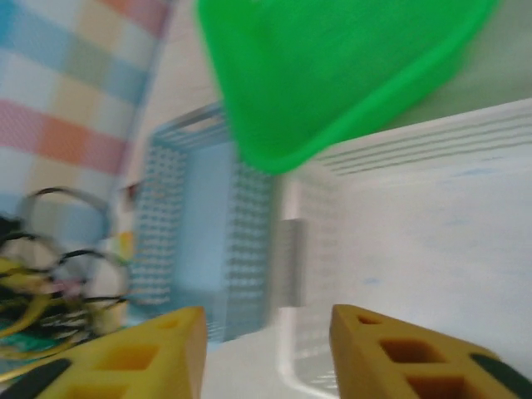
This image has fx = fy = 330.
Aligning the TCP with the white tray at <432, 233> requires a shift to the right.
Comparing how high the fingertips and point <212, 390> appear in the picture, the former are higher.
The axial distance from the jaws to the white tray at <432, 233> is 19.0 centimeters.
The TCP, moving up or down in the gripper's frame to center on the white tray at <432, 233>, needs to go 8.7 centimeters down.
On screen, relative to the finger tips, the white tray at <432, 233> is higher.
